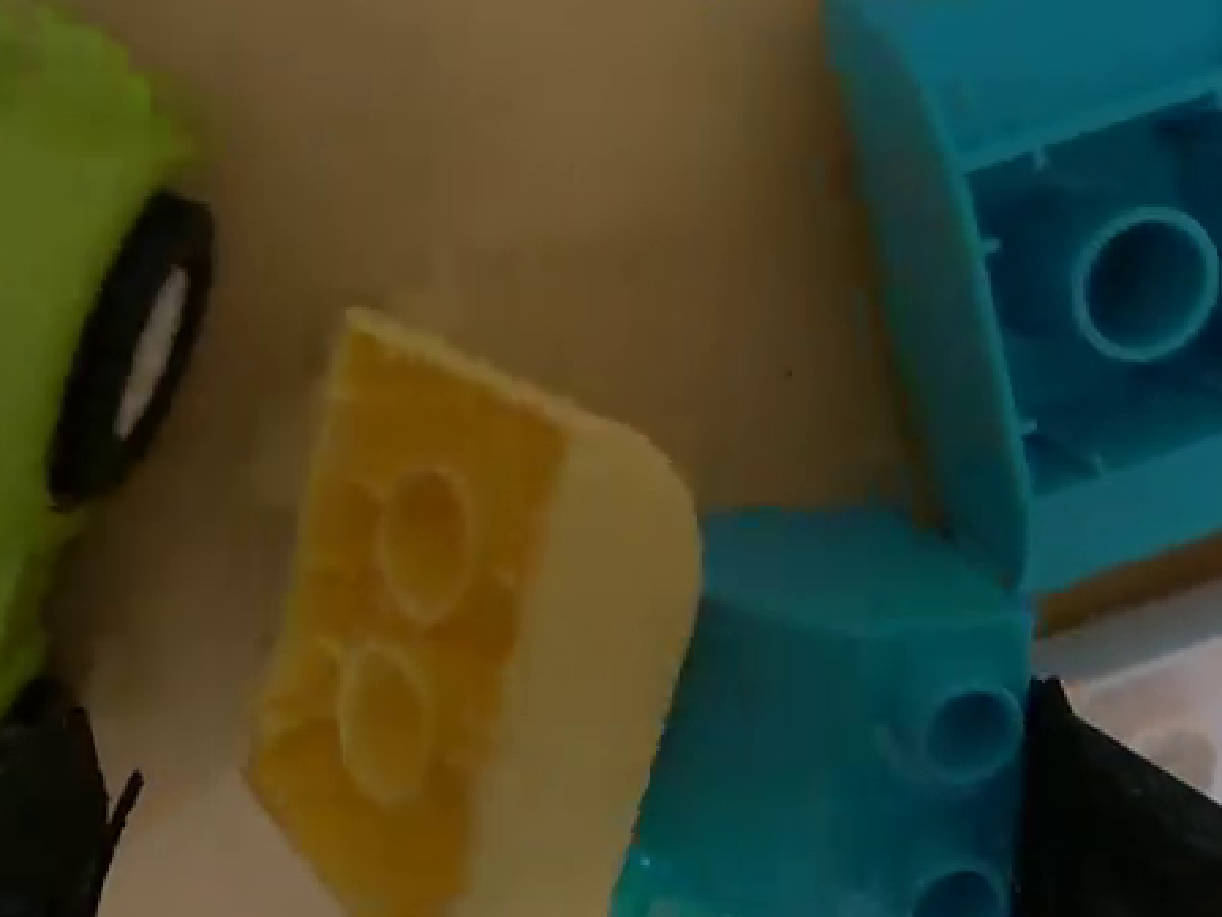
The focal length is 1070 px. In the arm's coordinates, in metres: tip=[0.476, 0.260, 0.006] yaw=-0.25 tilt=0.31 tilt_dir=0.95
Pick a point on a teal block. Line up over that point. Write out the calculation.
Teal block: pixel (839, 744)
Going straight down, the gripper lands at: (548, 771)
Error right in the picture ≈ 0.024 m
Error up in the picture ≈ 0.004 m
Picture right, in the arm's axes = (cos(yaw), sin(yaw)) = (cos(-0.25), sin(-0.25)) = (0.969, -0.247)
Picture up, in the arm's axes = (-sin(yaw), cos(yaw)) = (0.247, 0.969)
Move = error right × picture right + error up × picture up = 0.024 × (0.969, -0.247) + 0.004 × (0.247, 0.969) = (0.024, -0.002) m
New position = tip + move = (0.476, 0.260) + (0.024, -0.002) = (0.500, 0.258) m
Length of the move = √(0.024² + (-0.002)²) = 0.024 m
Lined up to begin with (within 0.02 m)? 0.024 ≥ 0.02, so no
